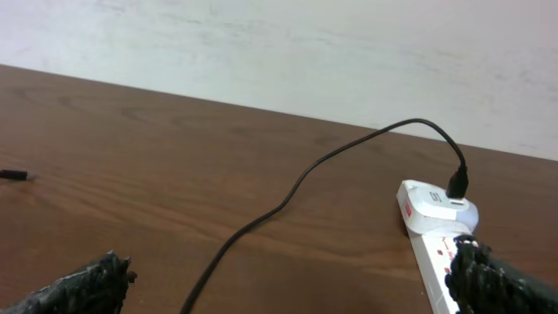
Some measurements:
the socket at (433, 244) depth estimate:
31 centimetres
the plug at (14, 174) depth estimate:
37 centimetres
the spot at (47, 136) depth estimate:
46 centimetres
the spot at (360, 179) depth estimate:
45 centimetres
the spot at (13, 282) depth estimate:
26 centimetres
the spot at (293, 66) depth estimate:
58 centimetres
